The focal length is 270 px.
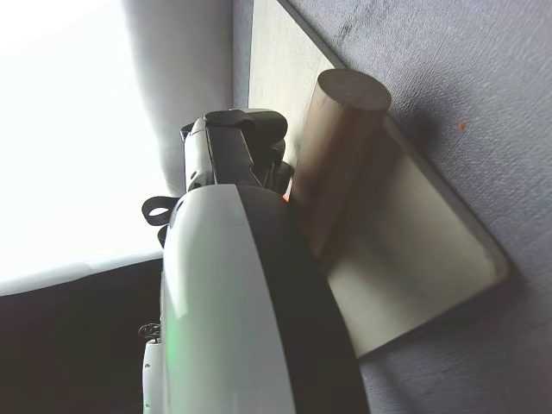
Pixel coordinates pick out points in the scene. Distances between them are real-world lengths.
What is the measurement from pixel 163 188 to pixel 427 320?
1.399 ft

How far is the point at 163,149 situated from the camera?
1.273 ft

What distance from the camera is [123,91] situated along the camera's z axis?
316mm

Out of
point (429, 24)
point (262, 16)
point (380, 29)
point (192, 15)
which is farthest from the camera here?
point (192, 15)

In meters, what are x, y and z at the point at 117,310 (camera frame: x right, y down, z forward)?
(-0.296, 0.141, 0.467)

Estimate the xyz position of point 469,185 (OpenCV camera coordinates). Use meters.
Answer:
(0.062, -0.015, 0.091)

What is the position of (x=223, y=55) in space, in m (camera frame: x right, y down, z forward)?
(-0.076, -0.211, 0.323)

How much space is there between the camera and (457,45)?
8.3 centimetres

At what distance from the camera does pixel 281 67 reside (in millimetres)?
201

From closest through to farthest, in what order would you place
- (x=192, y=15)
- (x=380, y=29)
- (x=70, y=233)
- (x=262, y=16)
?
(x=380, y=29)
(x=262, y=16)
(x=192, y=15)
(x=70, y=233)

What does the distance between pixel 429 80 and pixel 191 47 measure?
0.31 metres

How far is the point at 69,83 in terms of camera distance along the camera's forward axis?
0.29 meters

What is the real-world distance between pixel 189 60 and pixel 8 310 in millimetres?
502

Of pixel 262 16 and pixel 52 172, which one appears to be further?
pixel 52 172

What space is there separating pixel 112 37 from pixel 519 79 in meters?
0.36

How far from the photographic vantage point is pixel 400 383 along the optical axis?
14.7 centimetres

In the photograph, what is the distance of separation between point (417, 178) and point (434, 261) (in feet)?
0.11

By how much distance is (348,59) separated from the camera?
0.446ft

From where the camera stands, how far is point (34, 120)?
0.30 metres

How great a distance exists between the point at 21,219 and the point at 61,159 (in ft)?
0.41

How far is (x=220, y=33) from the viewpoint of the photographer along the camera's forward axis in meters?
0.30

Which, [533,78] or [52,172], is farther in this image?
[52,172]
